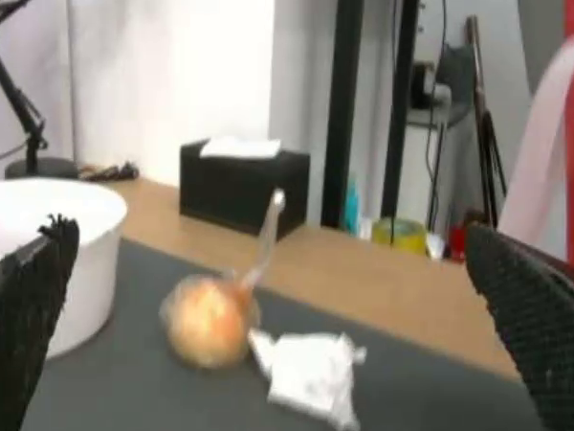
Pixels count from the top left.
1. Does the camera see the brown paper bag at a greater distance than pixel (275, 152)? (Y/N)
The camera can't see the brown paper bag from here.
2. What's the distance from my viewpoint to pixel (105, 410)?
38.9 cm.
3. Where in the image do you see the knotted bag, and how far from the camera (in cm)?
(210, 323), 44.5 cm
